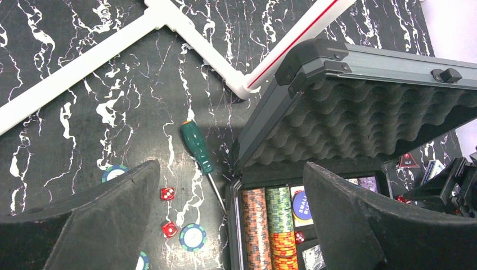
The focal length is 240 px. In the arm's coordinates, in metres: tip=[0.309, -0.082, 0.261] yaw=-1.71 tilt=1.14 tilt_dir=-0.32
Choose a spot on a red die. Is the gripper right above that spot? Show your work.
Red die: pixel (167, 192)
Where the gripper would land: (174, 183)
Error right in the picture ≈ -0.009 m
Error up in the picture ≈ -0.013 m
Picture right, in the arm's axes = (cos(yaw), sin(yaw)) = (cos(-1.71), sin(-1.71)) = (-0.139, -0.990)
Picture up, in the arm's axes = (-sin(yaw), cos(yaw)) = (0.990, -0.139)
Move = error right × picture right + error up × picture up = -0.009 × (-0.139, -0.990) + (-0.013) × (0.990, -0.139) = (-0.012, 0.011) m
Goal = tip + move = (0.309, -0.082) + (-0.012, 0.011) = (0.297, -0.071) m
Length of the move = √((-0.012)² + 0.011²) = 0.016 m
Lined up (within 0.02 m)? 0.016 < 0.02, so yes
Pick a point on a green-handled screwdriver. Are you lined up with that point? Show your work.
Green-handled screwdriver: pixel (193, 136)
Where the gripper would land: (174, 183)
Error right in the picture ≈ 0.022 m
Error up in the picture ≈ 0.071 m
Picture right, in the arm's axes = (cos(yaw), sin(yaw)) = (cos(-1.71), sin(-1.71)) = (-0.139, -0.990)
Picture up, in the arm's axes = (-sin(yaw), cos(yaw)) = (0.990, -0.139)
Move = error right × picture right + error up × picture up = 0.022 × (-0.139, -0.990) + 0.071 × (0.990, -0.139) = (0.067, -0.032) m
Goal = tip + move = (0.309, -0.082) + (0.067, -0.032) = (0.376, -0.114) m
Length of the move = √(0.067² + (-0.032)²) = 0.074 m
Lined up (within 0.02 m)? 0.074 ≥ 0.02, so no
